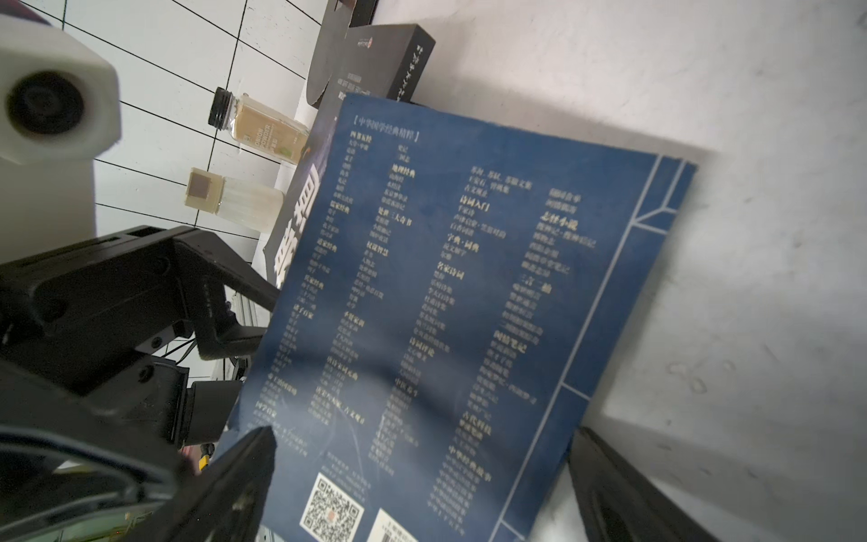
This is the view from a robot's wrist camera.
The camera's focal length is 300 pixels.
<question>In the camera image, is the dark book at pixel (386, 51) up or down from the blue book at pixel (483, 240)?
[A] down
[B] up</question>
<answer>B</answer>
<question>From the camera's perspective, does the dark book at pixel (386, 51) sit right or left of the hand?
[A] left
[B] right</question>
<answer>A</answer>
<question>To avoid the blue book at pixel (483, 240), does the gripper go right or left?
[A] left
[B] right</question>
<answer>A</answer>
<question>In comparison to the blue book at pixel (483, 240), how is the dark book at pixel (386, 51) placed relative to the camera: farther or closer?
[A] farther
[B] closer</question>
<answer>A</answer>
